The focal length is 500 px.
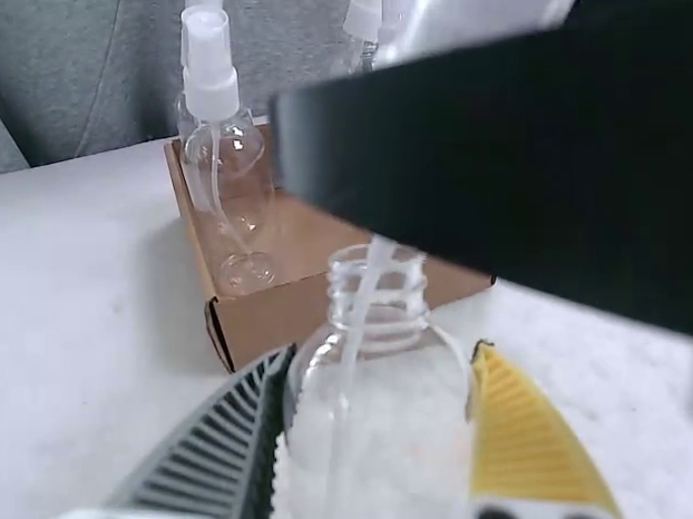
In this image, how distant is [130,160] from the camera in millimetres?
428

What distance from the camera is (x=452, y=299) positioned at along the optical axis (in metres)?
0.286

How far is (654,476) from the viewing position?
0.205 meters

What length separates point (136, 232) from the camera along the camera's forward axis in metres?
0.355

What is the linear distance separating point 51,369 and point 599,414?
275 millimetres

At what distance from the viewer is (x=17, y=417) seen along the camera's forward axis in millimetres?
248

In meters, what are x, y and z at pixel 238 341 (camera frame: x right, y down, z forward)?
(-0.052, 0.040, 0.244)

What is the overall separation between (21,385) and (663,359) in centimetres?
32.5

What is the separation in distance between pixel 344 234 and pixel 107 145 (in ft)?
0.820

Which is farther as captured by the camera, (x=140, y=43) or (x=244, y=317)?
(x=140, y=43)

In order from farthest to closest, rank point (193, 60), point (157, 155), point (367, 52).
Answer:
1. point (157, 155)
2. point (367, 52)
3. point (193, 60)

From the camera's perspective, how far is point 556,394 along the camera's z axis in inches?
9.30

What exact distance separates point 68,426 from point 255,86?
30.0cm

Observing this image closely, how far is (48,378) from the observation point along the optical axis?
0.869 ft

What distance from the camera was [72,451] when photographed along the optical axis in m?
0.232

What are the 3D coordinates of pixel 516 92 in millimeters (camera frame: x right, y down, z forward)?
(16, -16, 48)

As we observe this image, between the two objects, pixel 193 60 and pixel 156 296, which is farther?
pixel 156 296
